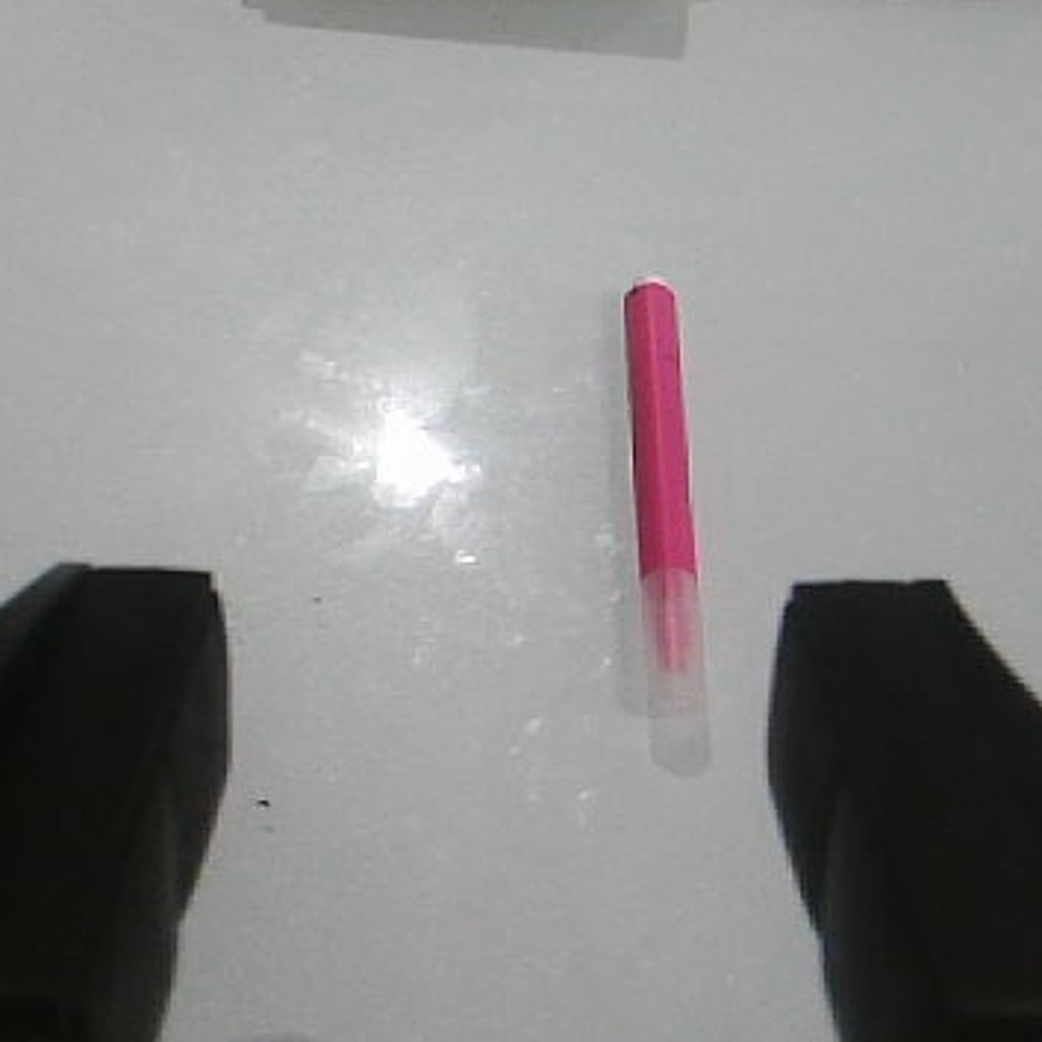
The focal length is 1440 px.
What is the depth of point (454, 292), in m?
0.45
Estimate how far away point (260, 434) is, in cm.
41.9
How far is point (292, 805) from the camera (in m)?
0.36
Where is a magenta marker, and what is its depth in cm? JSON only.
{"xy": [660, 431], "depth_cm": 40.1}
